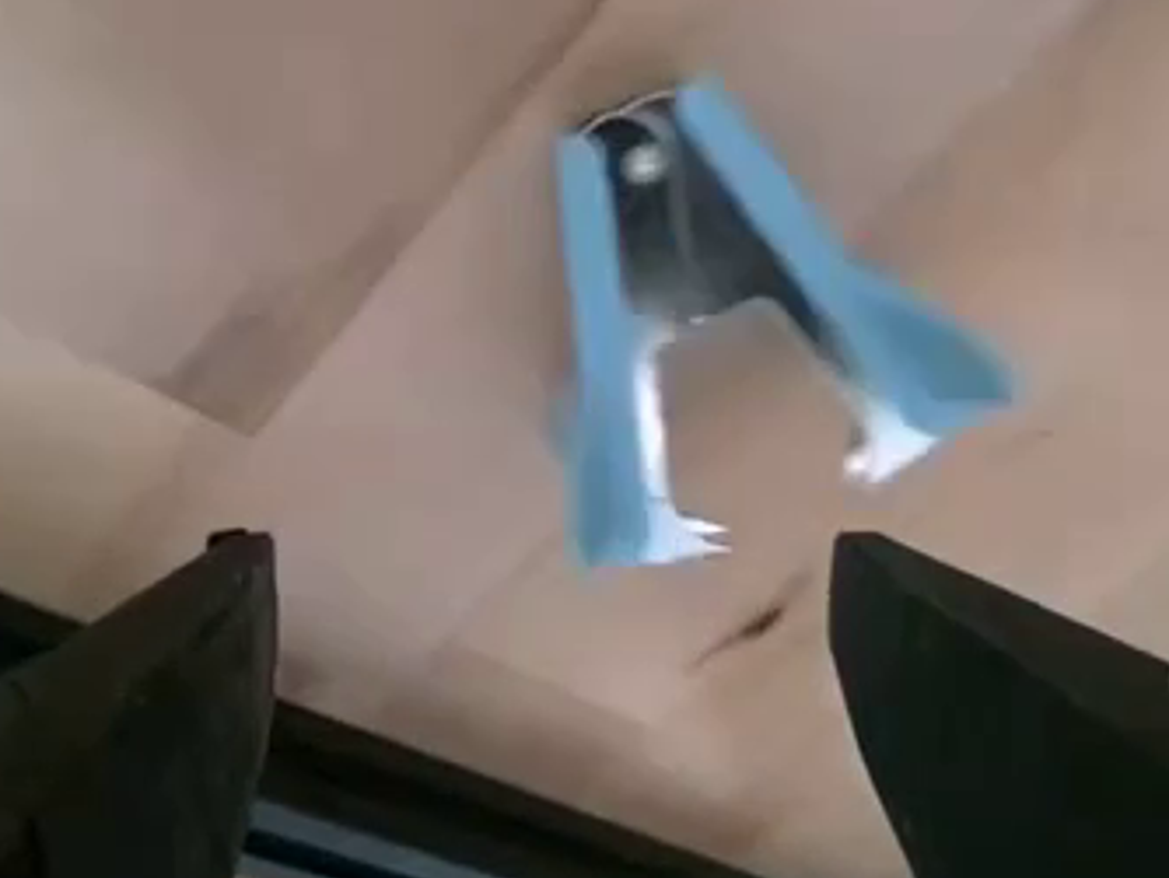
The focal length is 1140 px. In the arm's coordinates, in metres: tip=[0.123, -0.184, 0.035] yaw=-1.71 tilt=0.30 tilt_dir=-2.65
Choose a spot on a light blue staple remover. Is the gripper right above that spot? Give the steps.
Light blue staple remover: at (698, 232)
Spot straight below the gripper: (491, 389)
Gap right in the picture: about 0.019 m
Gap up in the picture: about 0.026 m
Picture right, in the arm's axes = (cos(yaw), sin(yaw)) = (cos(-1.71), sin(-1.71)) = (-0.139, -0.990)
Picture up, in the arm's axes = (-sin(yaw), cos(yaw)) = (0.990, -0.139)
Move = gap right * picture right + gap up * picture up = 0.019 * (-0.139, -0.990) + 0.026 * (0.990, -0.139) = (0.023, -0.022) m
Target = tip + move = (0.123, -0.184) + (0.023, -0.022) = (0.146, -0.206) m
Distance to move = sqrt(0.023^2 + (-0.022)^2) = 0.032 m
Lined up (within 0.02 m)? 0.032 >= 0.02, so no
